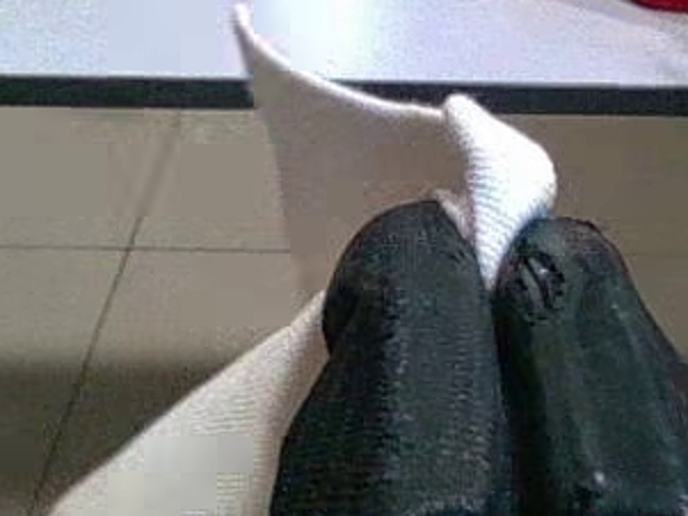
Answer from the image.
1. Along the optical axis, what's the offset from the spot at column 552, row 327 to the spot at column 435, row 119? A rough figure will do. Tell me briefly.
by 3 cm
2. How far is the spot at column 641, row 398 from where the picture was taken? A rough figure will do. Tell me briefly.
The camera is 6 cm from the spot at column 641, row 398.
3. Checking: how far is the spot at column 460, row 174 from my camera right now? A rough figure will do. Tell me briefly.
Roughly 9 cm.
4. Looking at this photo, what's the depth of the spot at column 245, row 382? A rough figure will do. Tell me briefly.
Maybe 11 cm.
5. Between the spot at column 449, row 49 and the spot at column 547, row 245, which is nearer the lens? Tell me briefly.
That would be the spot at column 547, row 245.
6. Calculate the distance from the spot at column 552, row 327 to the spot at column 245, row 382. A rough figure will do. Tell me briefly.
It comes to 5 cm.
